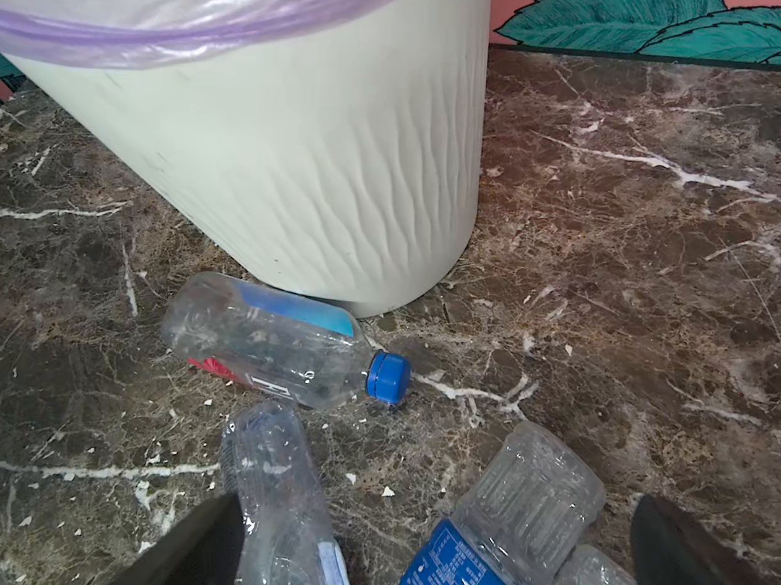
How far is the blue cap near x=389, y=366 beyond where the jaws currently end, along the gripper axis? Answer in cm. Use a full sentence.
Measured along the approach axis, the fingertips are short of the blue cap near x=389, y=366 by 17.1 cm.
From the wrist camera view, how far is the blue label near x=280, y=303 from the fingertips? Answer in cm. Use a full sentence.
The distance from the fingertips to the blue label near x=280, y=303 is 23.8 cm.
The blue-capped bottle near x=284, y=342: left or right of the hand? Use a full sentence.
Horizontally, the blue-capped bottle near x=284, y=342 is offset from the gripper to the left.
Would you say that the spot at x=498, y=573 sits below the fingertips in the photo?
Yes.
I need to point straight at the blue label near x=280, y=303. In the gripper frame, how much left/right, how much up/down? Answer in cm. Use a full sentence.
The sideways and vertical offset from the gripper's axis to the blue label near x=280, y=303 is 10.6 cm to the left and 6.5 cm down.
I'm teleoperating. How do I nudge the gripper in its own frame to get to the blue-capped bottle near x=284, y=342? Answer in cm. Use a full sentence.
Using the gripper's own axes, the move from the fingertips to the blue-capped bottle near x=284, y=342 is 9.8 cm to the left, 8.0 cm down and 17.9 cm forward.
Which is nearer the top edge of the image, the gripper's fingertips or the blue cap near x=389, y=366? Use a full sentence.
The blue cap near x=389, y=366 is nearer the top of the image than the gripper's fingertips.
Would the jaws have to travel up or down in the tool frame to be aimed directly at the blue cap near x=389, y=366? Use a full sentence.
For pointing at the blue cap near x=389, y=366, the required vertical shift in the end effector's frame is down.
